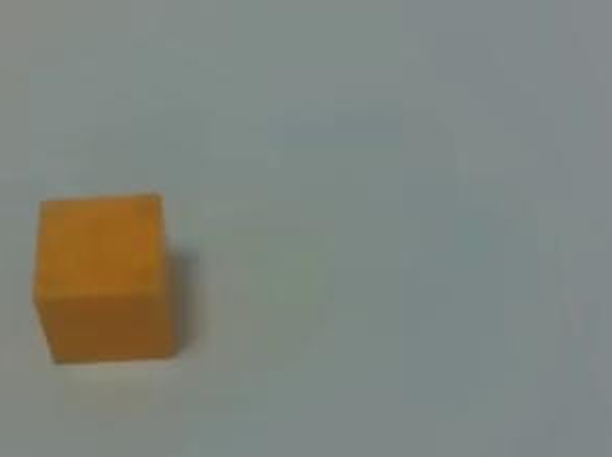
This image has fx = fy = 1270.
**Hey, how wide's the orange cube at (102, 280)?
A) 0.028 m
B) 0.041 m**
B

